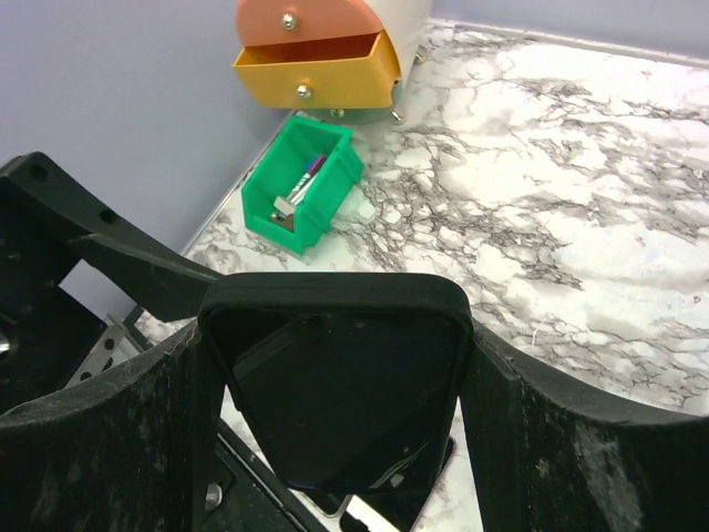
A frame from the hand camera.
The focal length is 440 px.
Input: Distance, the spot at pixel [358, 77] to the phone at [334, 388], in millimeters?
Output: About 477 mm.
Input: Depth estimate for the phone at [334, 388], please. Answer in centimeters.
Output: About 13.6 cm.
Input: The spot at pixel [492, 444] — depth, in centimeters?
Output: About 10.1 cm.
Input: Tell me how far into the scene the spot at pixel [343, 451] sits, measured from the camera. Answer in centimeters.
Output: About 16.4 cm.
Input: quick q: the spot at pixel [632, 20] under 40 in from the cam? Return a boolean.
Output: True
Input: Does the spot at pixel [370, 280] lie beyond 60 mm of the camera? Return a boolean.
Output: True
